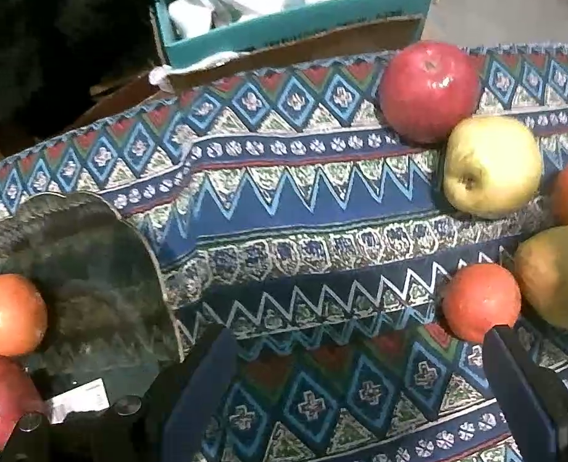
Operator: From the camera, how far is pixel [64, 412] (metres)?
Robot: 0.218 metres, roughly.
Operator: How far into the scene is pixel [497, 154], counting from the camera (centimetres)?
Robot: The camera is 19.2 centimetres from pixel [497, 154].
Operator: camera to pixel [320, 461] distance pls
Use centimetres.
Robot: Roughly 17.0 centimetres from the viewpoint.
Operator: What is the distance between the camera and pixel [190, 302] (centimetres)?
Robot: Maybe 22.1 centimetres.
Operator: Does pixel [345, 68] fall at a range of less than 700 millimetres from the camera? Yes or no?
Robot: Yes
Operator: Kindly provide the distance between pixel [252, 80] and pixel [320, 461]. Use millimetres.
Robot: That's roughly 261 millimetres.
